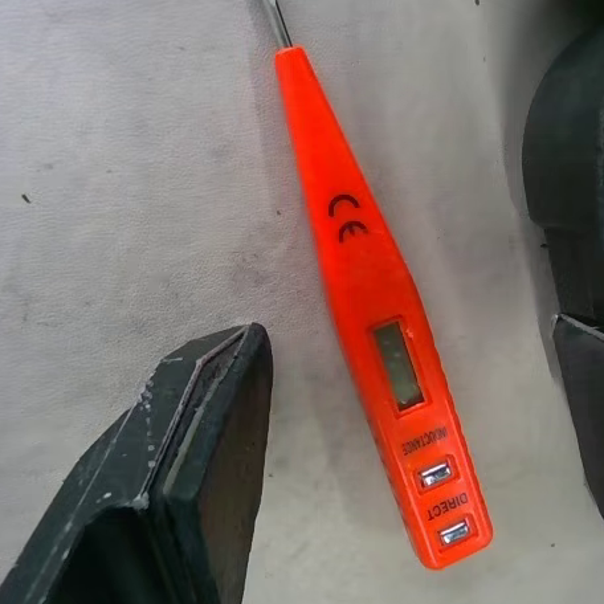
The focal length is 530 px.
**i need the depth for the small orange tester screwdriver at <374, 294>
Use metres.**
0.10 metres.

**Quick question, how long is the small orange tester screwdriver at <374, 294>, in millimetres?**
109 millimetres.

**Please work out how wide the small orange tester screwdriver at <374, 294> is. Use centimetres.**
2 centimetres.

